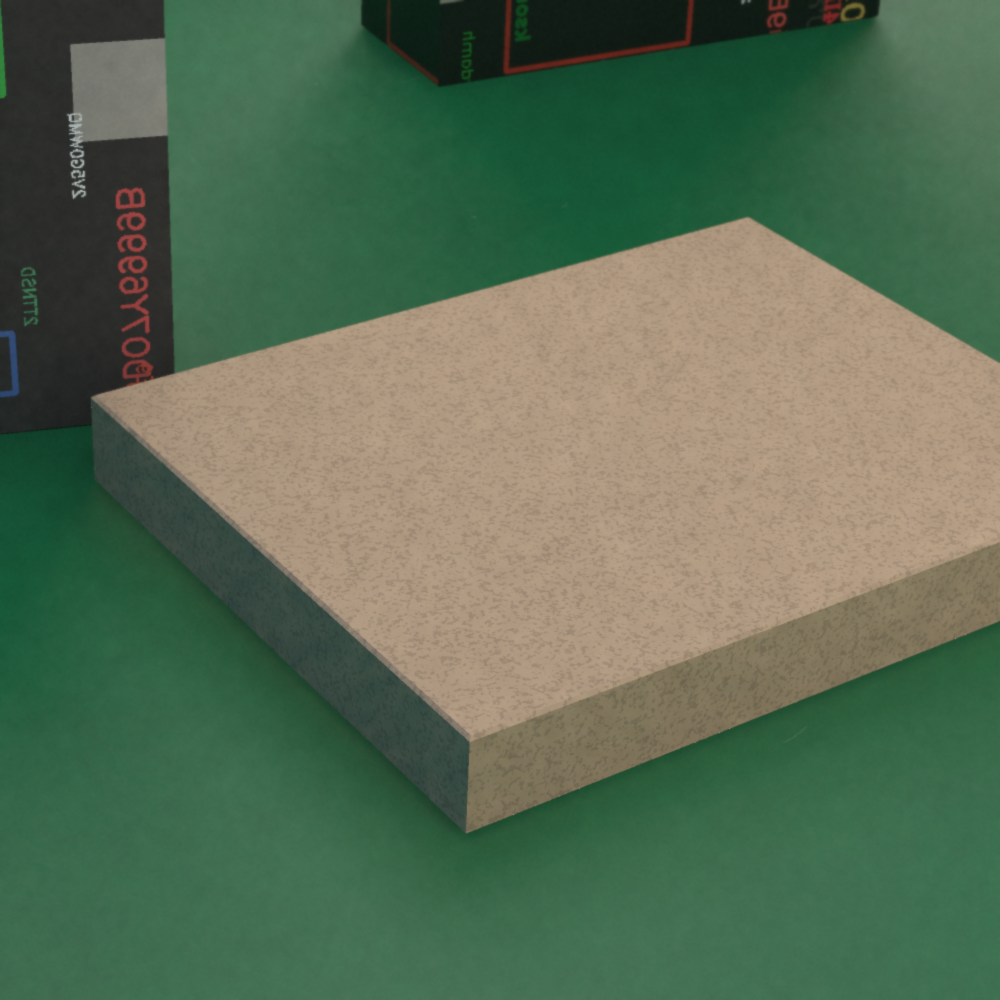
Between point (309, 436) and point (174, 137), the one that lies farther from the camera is point (174, 137).
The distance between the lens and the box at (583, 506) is 57 cm.
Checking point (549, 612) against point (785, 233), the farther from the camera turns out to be point (785, 233).
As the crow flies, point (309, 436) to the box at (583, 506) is 7 cm.
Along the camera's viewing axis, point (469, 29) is 83 cm out.
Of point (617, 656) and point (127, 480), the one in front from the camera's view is point (617, 656).
